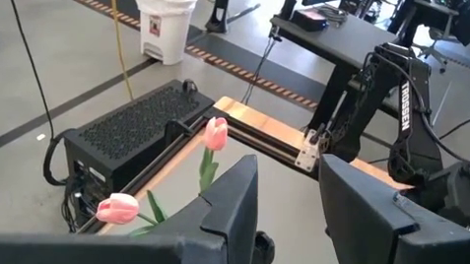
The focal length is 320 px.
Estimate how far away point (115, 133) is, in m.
1.17
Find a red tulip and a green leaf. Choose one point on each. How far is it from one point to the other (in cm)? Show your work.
Red tulip: at (118, 208), depth: about 33.6 cm
Green leaf: at (158, 213), depth: about 41.4 cm
Difference in the image plane: about 3.3 cm
Depth difference = 41.4 - 33.6 = 7.8 cm
Straight-line distance = sqrt(difference in the image plane^2 + depth difference^2) = sqrt(3.3^2 + 7.8^2) = 8.5 cm
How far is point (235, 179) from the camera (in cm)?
8.5
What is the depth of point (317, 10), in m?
1.49
